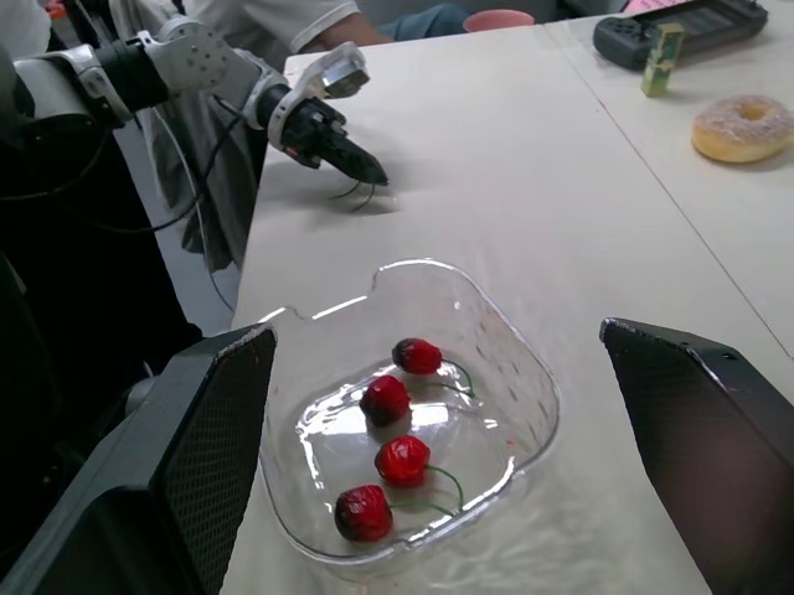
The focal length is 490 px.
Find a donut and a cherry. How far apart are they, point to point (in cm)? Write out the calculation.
Donut: at (742, 129), depth: about 43.0 cm
Cherry: at (362, 513), depth: about 25.3 cm
Gap in the image plane: about 42.0 cm
Depth gap = 43.0 - 25.3 = 17.7 cm
Distance = sqrt(gap in the image plane^2 + depth gap^2) = sqrt(42.0^2 + 17.7^2) = 45.6 cm
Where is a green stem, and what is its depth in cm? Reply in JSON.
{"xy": [395, 505], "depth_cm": 27.6}
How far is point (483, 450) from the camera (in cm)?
29.3
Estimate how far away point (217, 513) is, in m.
0.069
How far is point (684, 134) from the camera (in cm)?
48.7
